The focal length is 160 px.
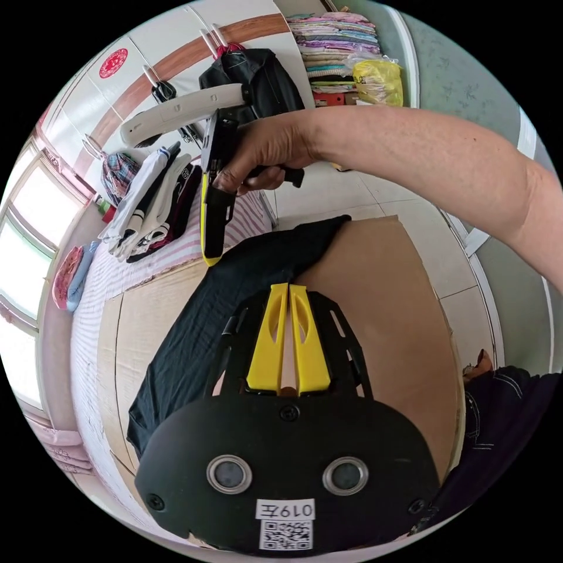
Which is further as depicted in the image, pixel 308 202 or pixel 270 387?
pixel 308 202

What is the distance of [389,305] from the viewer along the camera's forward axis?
0.180 metres

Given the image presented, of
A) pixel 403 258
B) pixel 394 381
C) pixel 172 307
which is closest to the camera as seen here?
pixel 394 381

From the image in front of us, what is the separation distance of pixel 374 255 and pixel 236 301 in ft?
0.689

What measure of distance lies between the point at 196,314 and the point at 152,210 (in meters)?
0.315

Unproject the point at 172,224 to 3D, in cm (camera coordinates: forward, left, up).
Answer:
(38.6, 31.2, 17.2)

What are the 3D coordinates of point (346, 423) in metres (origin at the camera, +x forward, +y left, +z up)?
(0.042, -0.021, -0.046)

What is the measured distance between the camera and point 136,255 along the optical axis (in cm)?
45.0

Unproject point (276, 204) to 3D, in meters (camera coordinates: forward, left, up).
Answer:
(1.244, 0.054, 0.655)

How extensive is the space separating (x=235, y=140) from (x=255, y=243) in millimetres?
161

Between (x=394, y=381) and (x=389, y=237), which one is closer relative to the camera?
(x=394, y=381)

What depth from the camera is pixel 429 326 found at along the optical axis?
6.08 inches

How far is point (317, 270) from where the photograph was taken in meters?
0.224

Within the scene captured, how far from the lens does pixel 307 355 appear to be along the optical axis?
2.89 inches

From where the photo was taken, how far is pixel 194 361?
0.223 metres

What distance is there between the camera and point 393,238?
0.690 ft

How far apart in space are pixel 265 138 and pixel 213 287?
0.225 meters

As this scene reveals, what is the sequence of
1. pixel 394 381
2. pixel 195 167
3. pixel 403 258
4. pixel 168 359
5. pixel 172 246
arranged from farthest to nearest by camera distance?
1. pixel 195 167
2. pixel 172 246
3. pixel 168 359
4. pixel 403 258
5. pixel 394 381

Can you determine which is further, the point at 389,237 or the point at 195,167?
the point at 195,167

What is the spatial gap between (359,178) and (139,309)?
64.35 inches

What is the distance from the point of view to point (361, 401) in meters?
0.048

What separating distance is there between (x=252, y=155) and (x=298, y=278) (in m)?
0.162

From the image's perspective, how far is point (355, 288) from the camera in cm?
20.0
